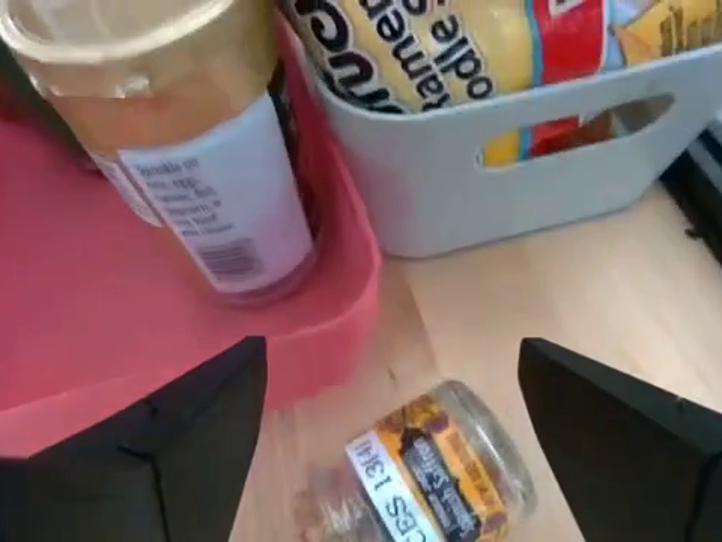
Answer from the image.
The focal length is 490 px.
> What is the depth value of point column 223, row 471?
8.0 cm.
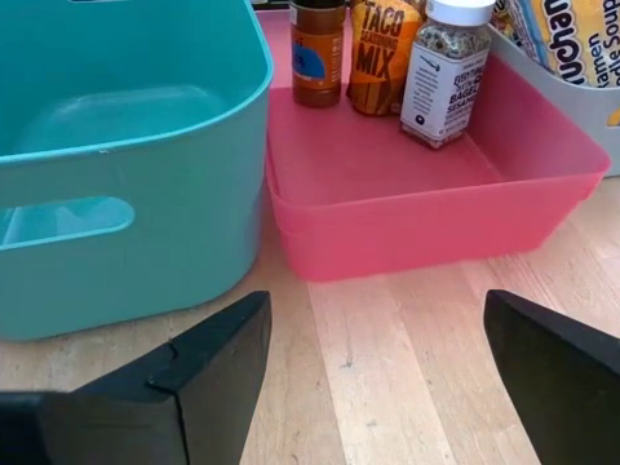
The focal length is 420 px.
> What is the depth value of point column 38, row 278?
17.4 cm.
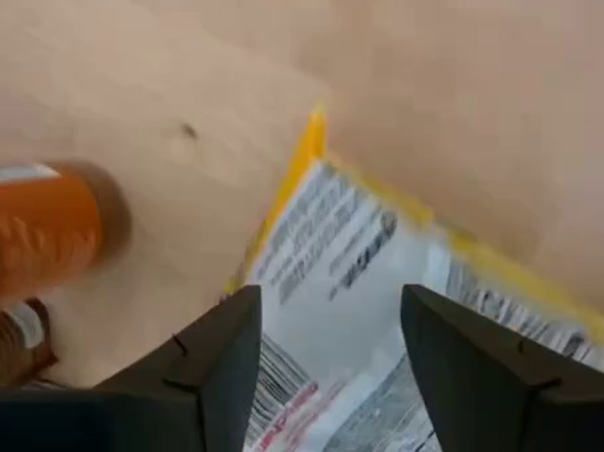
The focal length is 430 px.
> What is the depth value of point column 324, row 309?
12.1 cm.
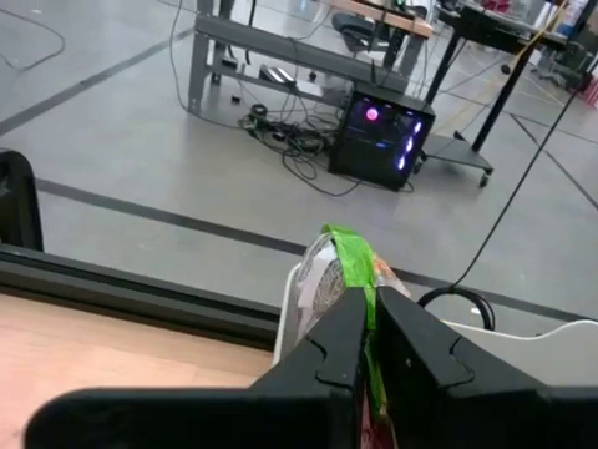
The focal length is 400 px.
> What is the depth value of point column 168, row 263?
146.8 cm.
